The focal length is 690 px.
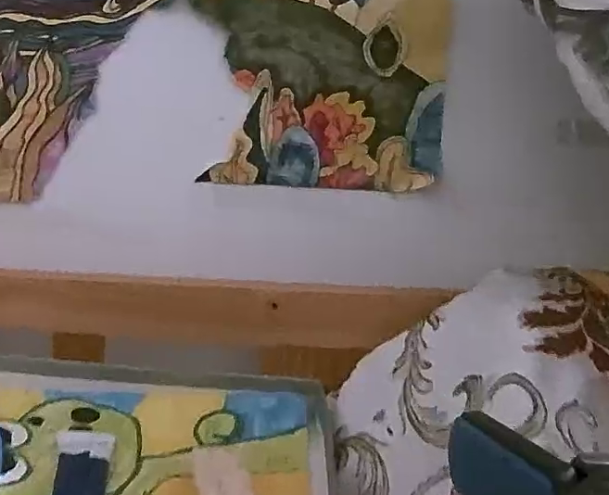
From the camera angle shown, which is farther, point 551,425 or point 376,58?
point 376,58

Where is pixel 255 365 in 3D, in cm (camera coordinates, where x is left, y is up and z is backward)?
(4.3, -10.6, -61.7)

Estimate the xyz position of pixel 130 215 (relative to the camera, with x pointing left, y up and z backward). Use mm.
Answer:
(171, 32, -668)

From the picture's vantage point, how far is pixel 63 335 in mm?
604

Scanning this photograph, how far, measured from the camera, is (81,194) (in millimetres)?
663

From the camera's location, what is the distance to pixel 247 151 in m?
0.672

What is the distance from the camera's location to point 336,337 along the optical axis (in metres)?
0.616

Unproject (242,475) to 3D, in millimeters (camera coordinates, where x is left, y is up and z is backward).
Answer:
(39, -149, -437)

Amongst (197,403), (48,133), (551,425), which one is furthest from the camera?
(48,133)

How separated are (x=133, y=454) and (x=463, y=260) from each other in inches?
14.94

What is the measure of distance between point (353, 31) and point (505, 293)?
307 mm

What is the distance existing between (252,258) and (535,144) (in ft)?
1.034

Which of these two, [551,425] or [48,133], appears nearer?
[551,425]

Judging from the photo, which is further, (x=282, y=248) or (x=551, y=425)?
(x=282, y=248)

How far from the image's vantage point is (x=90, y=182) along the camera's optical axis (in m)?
0.663

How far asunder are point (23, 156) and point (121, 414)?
29.2 centimetres

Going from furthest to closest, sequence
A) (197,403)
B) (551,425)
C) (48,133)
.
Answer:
(48,133)
(197,403)
(551,425)

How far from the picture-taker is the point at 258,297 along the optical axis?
611 mm

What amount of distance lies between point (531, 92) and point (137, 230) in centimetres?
42.8

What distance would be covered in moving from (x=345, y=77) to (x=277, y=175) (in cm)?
11.9

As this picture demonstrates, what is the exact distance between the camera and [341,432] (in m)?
0.499

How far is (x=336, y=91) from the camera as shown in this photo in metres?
0.672

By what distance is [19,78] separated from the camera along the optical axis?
648 mm
